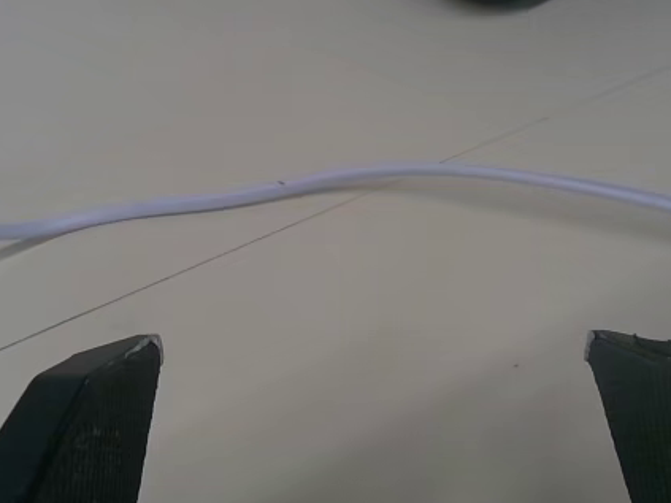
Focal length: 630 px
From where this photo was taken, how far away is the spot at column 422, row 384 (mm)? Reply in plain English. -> The scene depth at the spot at column 422, row 384 is 140 mm.
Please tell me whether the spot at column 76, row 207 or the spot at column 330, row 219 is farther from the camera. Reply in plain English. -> For the spot at column 76, row 207 versus the spot at column 330, row 219, the deeper object is the spot at column 76, row 207.
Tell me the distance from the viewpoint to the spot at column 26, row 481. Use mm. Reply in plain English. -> Along the camera's viewing axis, the spot at column 26, row 481 is 59 mm out.
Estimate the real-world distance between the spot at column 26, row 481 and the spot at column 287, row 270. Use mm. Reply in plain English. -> Going straight from the spot at column 26, row 481 to the spot at column 287, row 270 covers 121 mm.
